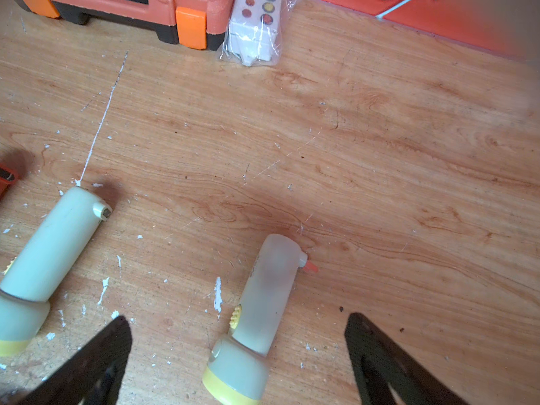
Input: Horizontal alignment with the orange tool case at x=190, y=23 requires moving which way, left or right?
Output: left
Input: depth from camera for the orange tool case at x=190, y=23
A rough figure will do.
Output: 0.27 m
Input: Gripper-frame vertical error to the orange tool case at x=190, y=23? A rough figure will do.
Output: up 0.14 m
